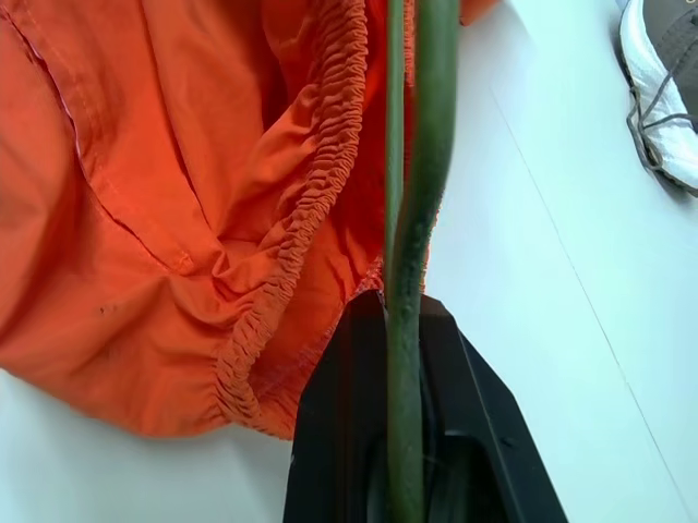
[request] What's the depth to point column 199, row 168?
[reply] approximately 15.5 cm
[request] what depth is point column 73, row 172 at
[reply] approximately 13.7 cm
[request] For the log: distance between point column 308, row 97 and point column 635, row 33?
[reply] approximately 55.0 cm
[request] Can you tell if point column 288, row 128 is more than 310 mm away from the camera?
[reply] no
